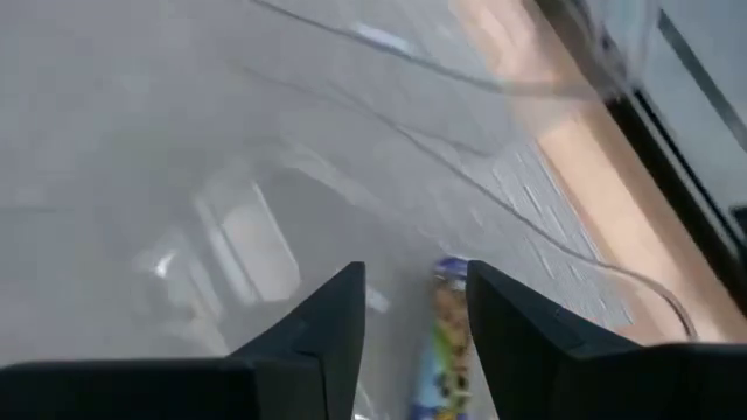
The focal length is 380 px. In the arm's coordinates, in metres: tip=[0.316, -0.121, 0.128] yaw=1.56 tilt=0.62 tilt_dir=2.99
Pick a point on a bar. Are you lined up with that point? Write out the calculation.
Bar: at (447, 338)
Where the gripper would land, going straight down: (374, 294)
Error right in the image ~ 0.046 m
Error up in the image ~ -0.027 m
Image right, in the arm's axes = (cos(yaw), sin(yaw)) = (cos(1.56), sin(1.56)) = (0.011, 1.000)
Image up, in the arm's axes = (-sin(yaw), cos(yaw)) = (-1.000, 0.011)
Move = error right * image right + error up * image up = 0.046 * (0.011, 1.000) + (-0.027) * (-1.000, 0.011) = (0.028, 0.046) m
New position = tip + move = (0.316, -0.121) + (0.028, 0.046) = (0.344, -0.075) m
Length of the move = sqrt(0.028**2 + 0.046**2) = 0.054 m
Lined up (within 0.02 m)? 0.054 >= 0.02, so no
